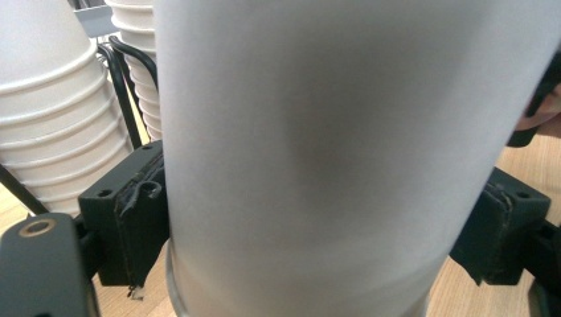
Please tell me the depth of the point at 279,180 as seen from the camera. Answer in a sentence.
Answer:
The point at 279,180 appears at a camera distance of 54 millimetres.
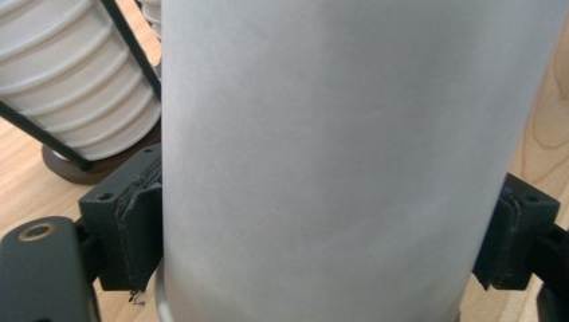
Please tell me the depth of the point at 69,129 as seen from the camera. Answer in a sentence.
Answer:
The point at 69,129 appears at a camera distance of 159 millimetres.
